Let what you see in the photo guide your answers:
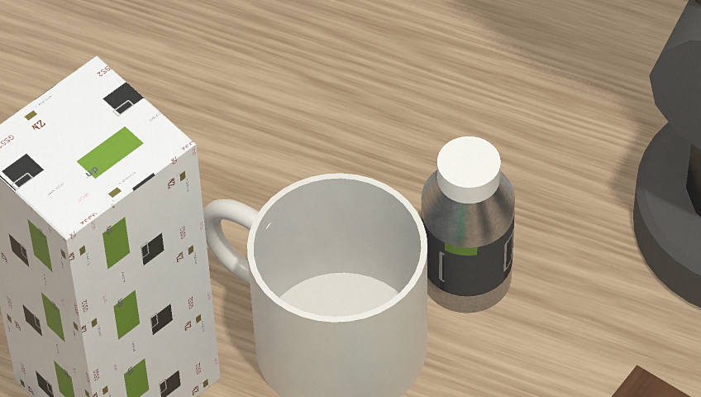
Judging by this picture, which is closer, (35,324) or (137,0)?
(35,324)

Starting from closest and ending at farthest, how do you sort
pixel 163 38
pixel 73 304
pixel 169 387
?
pixel 73 304 < pixel 169 387 < pixel 163 38

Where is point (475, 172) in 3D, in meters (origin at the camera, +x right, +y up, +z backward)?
(0.059, 0.012, -1.432)

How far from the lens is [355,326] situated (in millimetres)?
1403

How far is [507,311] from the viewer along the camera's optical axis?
1.501m

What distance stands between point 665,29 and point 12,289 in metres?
0.403

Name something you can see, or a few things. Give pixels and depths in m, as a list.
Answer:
- box [103, 246]: 1.322 m
- mug [331, 273]: 1.511 m

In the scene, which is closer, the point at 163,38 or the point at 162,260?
the point at 162,260

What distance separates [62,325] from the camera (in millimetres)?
1371

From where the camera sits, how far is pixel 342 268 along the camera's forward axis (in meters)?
1.508

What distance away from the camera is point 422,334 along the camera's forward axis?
1460mm

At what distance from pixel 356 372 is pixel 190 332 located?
0.265ft

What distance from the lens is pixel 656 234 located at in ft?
4.876

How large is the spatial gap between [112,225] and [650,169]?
31.7 centimetres

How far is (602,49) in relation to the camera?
1595 mm

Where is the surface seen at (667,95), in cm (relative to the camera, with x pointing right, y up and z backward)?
(14.5, 4.7, -139.2)

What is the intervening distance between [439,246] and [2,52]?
0.934 feet

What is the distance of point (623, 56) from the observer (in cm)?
159.2
